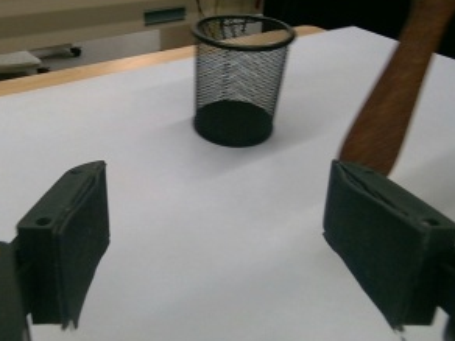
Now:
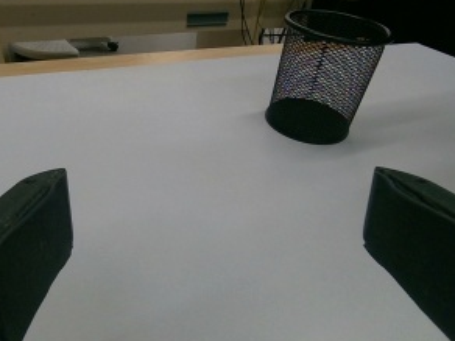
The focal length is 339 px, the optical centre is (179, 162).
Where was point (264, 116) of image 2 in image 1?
[190, 122]
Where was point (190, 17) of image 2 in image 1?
[148, 16]
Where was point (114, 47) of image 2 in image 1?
[77, 52]
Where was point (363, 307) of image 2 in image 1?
[268, 314]
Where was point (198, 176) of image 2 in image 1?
[119, 196]
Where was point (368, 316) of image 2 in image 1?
[271, 323]
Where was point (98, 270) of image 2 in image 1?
hidden
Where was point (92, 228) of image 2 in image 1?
hidden
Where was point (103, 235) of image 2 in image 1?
hidden
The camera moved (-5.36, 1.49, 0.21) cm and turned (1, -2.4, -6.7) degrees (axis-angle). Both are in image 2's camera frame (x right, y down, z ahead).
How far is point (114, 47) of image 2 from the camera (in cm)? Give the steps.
Same point in image 1: (77, 52)
Lens distortion: small
With the camera's turn undone = (77, 52) rotated by (-1, 2.4, 6.7) degrees = (106, 50)
Shift in x = 106 − 114 = -8 px, too small to triangulate
Depth ≈ 211.7 cm
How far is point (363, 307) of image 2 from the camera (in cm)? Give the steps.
Same point in image 1: (268, 314)
Lens distortion: small
With the camera's turn undone = (268, 314) rotated by (-1, 2.4, 6.7) degrees = (265, 333)
Shift in x = 265 − 363 = -98 px
Pixels from centre = 265 − 179 = 86 px
Depth = (focal length × move right − pixels from centre × move ahead) ÷ shift = (339 × (-5.36) − 86 × 0.21) ÷ (-98) = (-1817.04 − 18.06) ÷ (-98) = -1835.1 ÷ (-98) = 18.7 cm
